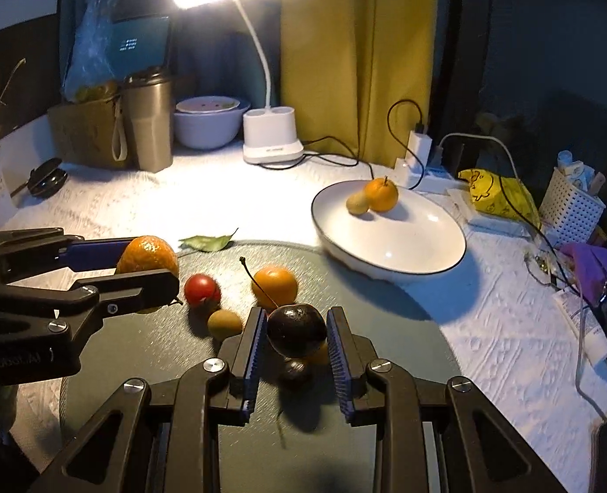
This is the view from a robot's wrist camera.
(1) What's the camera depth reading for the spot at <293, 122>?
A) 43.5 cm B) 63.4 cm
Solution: A
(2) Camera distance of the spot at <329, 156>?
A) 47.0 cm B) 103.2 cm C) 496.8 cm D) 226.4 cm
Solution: A
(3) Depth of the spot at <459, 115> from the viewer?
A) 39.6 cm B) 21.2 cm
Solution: A
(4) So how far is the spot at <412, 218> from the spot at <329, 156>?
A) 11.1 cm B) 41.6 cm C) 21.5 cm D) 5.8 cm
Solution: C
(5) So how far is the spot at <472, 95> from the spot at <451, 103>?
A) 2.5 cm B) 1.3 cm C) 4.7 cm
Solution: C
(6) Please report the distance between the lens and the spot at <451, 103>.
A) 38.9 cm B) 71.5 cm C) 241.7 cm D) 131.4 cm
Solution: A
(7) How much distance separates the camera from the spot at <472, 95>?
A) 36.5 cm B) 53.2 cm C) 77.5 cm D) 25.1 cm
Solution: A
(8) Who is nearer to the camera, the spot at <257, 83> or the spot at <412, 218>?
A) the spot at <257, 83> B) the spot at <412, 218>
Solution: B
